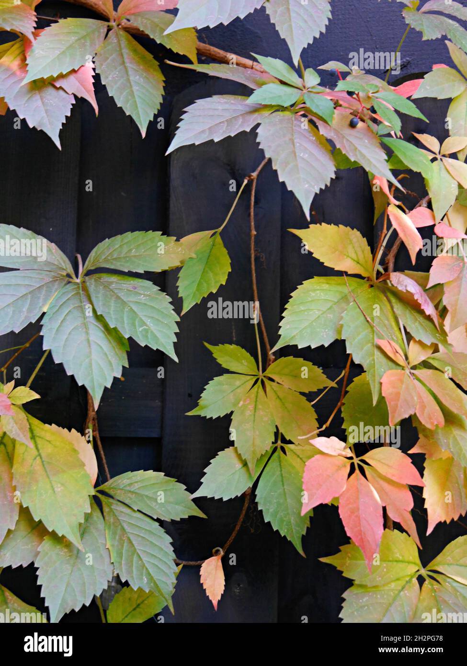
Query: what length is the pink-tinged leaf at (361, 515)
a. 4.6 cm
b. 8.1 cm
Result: b
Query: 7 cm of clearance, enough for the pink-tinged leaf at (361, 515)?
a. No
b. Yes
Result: b
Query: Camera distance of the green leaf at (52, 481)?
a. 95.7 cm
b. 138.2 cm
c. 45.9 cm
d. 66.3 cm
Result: d
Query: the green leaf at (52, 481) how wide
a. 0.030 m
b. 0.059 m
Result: b
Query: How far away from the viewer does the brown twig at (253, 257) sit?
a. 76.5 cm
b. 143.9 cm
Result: a
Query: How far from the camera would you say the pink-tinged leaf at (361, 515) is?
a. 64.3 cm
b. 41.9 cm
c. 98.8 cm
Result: a
